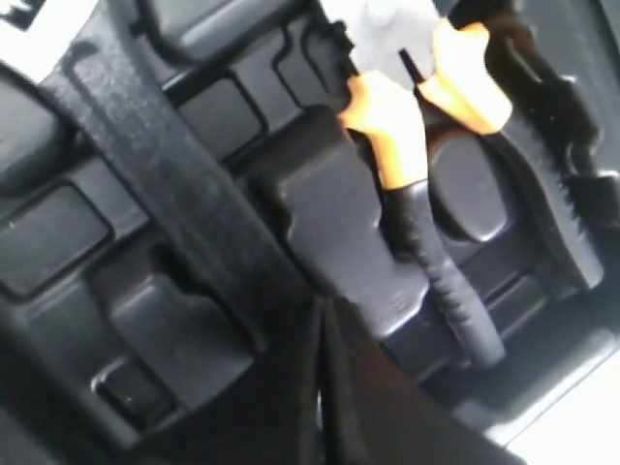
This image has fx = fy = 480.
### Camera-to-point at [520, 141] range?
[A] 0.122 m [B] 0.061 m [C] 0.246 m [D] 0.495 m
A

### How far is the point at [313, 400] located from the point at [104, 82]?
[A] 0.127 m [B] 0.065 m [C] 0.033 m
B

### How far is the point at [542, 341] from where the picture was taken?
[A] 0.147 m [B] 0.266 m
A

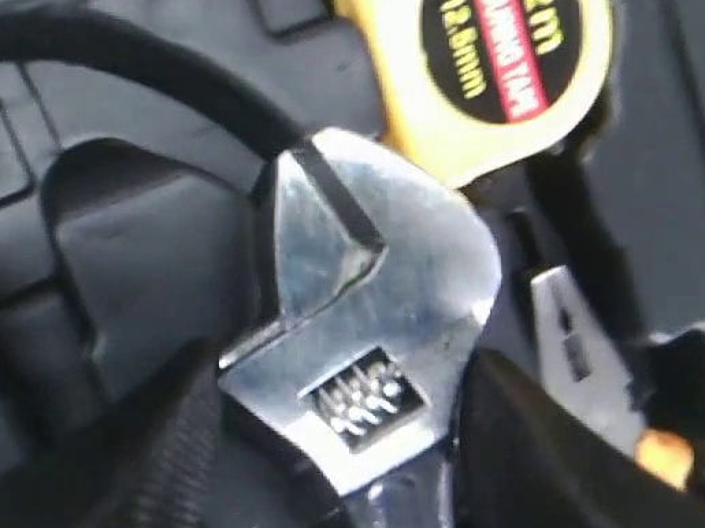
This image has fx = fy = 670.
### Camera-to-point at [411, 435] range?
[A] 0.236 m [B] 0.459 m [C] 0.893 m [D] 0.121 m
D

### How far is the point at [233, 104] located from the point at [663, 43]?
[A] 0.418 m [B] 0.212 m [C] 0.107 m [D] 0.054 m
C

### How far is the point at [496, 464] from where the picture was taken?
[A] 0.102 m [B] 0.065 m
A

